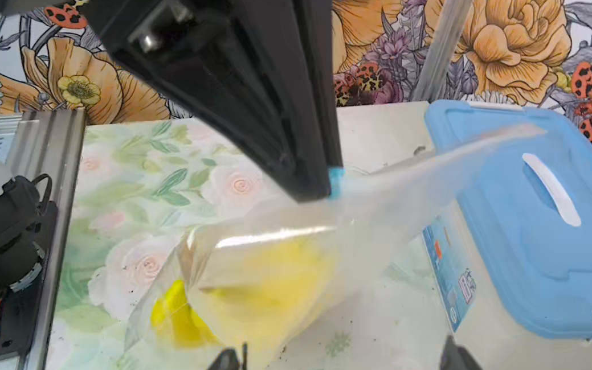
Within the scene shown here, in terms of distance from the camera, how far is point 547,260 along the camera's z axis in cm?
36.2

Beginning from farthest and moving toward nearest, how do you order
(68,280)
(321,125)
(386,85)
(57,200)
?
1. (386,85)
2. (57,200)
3. (68,280)
4. (321,125)

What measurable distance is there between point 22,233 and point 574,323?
567mm

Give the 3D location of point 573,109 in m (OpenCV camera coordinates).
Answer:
(0.454, -0.115, 0.564)

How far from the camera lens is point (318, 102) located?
132 millimetres

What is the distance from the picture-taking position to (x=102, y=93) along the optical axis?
70.7 centimetres

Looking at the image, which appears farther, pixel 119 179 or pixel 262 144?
pixel 119 179

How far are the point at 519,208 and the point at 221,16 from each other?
0.410 m

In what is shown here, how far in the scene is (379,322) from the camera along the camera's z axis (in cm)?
50.4

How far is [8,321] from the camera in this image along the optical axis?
0.470 m

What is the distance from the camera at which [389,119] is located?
2.601 ft

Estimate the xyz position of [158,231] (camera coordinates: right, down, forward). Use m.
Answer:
(-0.185, 0.057, 0.569)

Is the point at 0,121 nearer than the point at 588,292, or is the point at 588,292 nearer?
the point at 588,292

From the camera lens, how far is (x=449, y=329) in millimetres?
503

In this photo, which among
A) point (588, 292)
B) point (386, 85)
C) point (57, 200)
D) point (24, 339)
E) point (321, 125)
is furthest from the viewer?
point (386, 85)

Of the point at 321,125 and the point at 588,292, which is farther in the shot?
the point at 588,292

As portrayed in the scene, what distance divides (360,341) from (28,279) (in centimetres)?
39.1

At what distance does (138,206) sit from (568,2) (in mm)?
725

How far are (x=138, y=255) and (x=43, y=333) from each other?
118 mm

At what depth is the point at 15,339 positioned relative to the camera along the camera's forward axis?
0.462m

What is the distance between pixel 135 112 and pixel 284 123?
690 millimetres

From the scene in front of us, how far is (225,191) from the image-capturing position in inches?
24.61

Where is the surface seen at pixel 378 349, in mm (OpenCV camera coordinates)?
(104, 187, 482)
